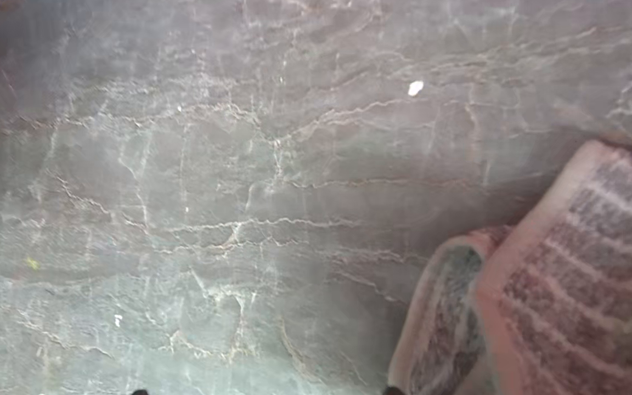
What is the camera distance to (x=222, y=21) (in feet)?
0.692

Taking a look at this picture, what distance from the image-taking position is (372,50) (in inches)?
7.55

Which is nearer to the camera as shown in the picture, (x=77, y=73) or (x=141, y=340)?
(x=141, y=340)

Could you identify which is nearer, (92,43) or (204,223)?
(204,223)

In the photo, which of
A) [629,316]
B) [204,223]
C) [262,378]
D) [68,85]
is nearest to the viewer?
[629,316]

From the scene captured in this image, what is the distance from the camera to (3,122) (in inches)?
8.71

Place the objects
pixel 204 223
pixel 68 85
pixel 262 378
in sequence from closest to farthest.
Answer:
pixel 262 378
pixel 204 223
pixel 68 85

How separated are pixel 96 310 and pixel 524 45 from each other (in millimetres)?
239

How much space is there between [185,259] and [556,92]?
18.1 cm

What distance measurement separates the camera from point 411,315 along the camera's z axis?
6.31 inches

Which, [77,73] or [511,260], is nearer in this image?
[511,260]

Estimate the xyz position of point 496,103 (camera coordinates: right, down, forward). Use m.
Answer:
(0.077, -0.038, 0.177)

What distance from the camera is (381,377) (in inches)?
6.14

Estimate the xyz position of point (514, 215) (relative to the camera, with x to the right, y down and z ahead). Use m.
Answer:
(0.079, 0.007, 0.165)

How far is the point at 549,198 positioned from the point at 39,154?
10.55 inches

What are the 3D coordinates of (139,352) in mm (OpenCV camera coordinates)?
(-88, 72, 171)

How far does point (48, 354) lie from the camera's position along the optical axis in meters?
0.178

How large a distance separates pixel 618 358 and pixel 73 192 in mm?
251

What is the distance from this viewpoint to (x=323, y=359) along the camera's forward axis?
0.160 metres

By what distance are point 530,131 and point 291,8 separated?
5.14 inches

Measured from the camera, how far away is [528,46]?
0.181 meters

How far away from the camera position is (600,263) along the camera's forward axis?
0.142 m

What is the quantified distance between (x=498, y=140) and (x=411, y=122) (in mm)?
36
